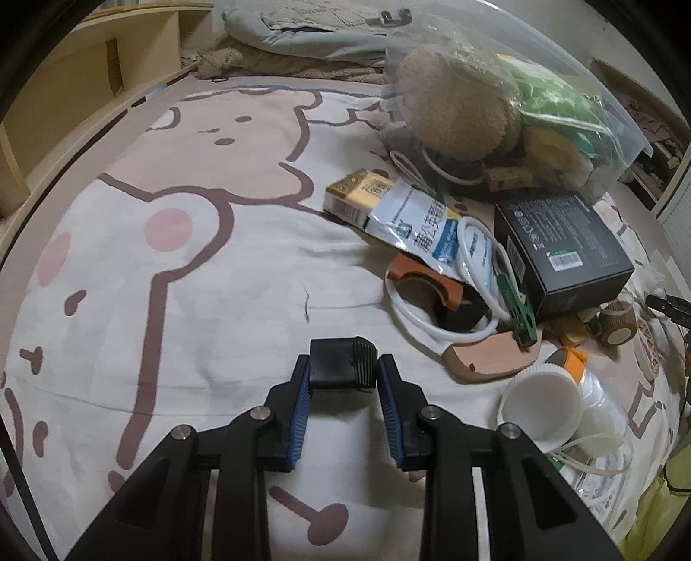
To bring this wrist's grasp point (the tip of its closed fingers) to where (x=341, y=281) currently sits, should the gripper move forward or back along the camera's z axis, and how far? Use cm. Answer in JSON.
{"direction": "forward", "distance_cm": 3.8}

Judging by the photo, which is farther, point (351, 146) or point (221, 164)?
point (351, 146)

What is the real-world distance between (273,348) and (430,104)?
24.7 cm

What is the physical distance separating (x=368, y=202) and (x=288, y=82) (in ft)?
1.821

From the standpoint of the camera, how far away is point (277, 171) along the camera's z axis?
23.2cm

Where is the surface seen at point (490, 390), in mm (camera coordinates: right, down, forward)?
(86, 55, 131)

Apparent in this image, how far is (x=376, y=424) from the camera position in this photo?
118mm

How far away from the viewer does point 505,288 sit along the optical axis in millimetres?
155

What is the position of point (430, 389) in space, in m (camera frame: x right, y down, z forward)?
(0.047, 0.050, 0.132)

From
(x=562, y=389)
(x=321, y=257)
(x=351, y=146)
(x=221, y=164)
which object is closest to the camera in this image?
(x=562, y=389)

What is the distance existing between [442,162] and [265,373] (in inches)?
10.08

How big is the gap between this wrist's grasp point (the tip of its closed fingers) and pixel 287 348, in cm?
3.0

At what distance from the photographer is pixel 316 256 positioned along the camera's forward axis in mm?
177

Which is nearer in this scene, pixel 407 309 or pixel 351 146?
pixel 407 309

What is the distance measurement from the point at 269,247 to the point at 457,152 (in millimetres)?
205

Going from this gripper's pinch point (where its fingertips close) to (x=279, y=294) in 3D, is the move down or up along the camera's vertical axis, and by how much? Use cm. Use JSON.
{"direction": "up", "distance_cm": 3.6}

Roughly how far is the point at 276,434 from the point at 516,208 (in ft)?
0.745

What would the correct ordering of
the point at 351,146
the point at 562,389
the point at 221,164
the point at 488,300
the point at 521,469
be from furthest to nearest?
the point at 351,146 → the point at 221,164 → the point at 488,300 → the point at 562,389 → the point at 521,469

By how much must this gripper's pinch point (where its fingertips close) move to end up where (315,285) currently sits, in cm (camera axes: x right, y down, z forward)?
(-1.7, -4.1, 3.3)

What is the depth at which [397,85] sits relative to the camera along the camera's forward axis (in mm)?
215

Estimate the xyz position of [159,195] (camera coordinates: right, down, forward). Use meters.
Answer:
(-0.159, -0.087, 0.177)

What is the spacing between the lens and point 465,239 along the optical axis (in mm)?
153

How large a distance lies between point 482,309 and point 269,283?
133mm

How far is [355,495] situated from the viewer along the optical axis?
95mm

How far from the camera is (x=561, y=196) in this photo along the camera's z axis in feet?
0.546

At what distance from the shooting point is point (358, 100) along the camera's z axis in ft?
1.183
